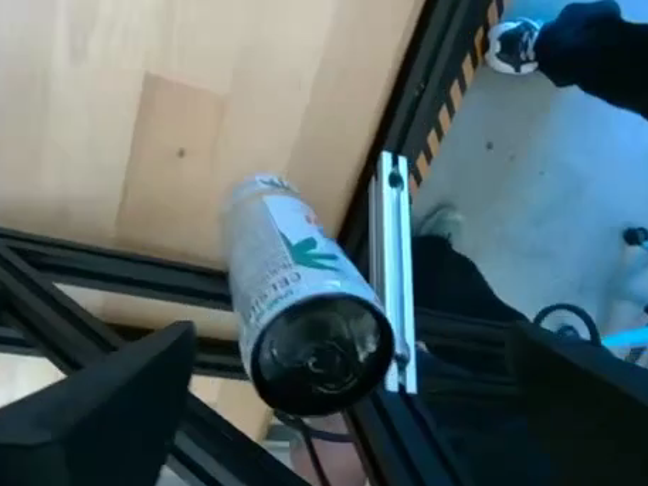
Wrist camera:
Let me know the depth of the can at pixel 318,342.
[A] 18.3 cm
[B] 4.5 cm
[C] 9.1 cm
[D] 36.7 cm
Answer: A
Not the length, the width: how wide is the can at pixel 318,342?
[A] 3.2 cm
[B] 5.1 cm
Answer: B
